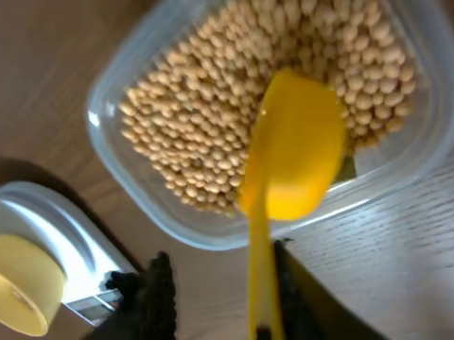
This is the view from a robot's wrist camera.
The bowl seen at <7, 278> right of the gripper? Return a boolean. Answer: false
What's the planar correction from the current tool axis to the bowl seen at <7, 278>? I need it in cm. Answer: left by 18.6 centimetres, then down by 13.4 centimetres
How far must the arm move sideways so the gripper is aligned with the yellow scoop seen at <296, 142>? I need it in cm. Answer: right by 3.2 centimetres
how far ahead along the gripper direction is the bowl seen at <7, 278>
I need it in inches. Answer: about 5.3 inches
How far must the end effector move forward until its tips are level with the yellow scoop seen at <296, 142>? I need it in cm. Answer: about 3.9 centimetres
